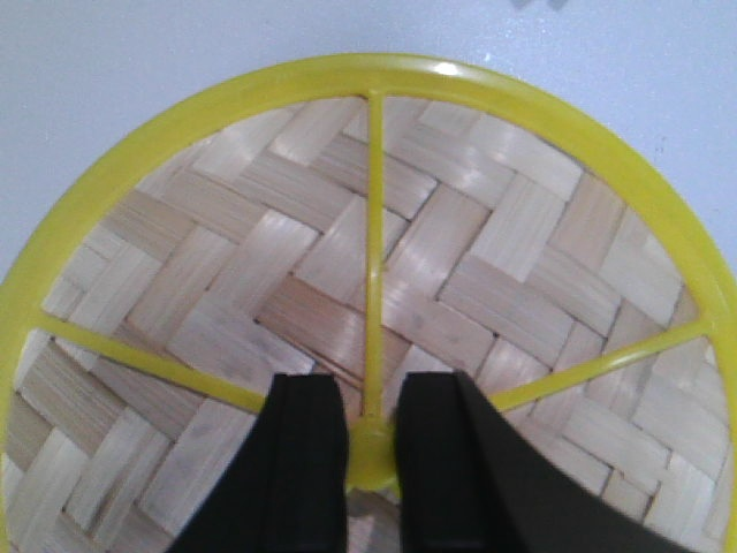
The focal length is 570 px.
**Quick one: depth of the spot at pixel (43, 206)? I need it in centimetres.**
Approximately 30.7 cm.

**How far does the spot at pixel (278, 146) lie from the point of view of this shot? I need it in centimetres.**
Approximately 15.7 cm.

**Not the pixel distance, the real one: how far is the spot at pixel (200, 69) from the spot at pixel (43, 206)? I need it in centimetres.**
Approximately 11.3 cm.

